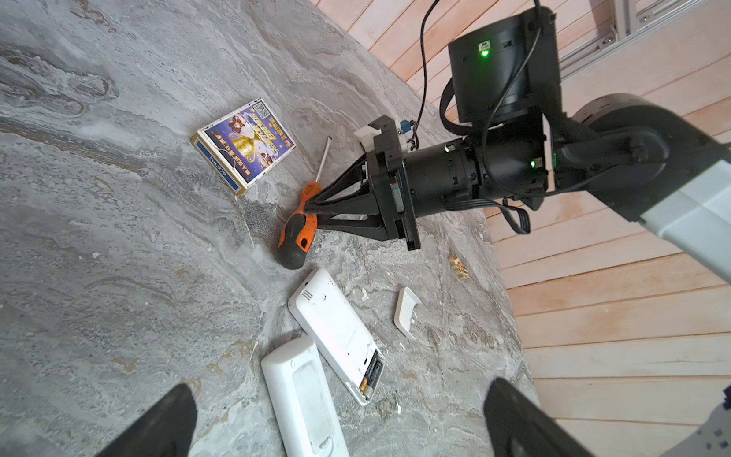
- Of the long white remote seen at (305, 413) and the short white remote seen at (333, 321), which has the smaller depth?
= long white remote
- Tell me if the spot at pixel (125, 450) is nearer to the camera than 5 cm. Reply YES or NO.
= NO
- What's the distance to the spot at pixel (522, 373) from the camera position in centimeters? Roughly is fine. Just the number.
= 65
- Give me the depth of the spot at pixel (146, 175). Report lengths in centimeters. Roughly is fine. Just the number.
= 21
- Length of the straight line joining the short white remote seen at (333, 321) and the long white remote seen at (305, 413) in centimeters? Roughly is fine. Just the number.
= 8
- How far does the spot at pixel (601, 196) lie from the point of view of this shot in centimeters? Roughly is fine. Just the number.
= 21
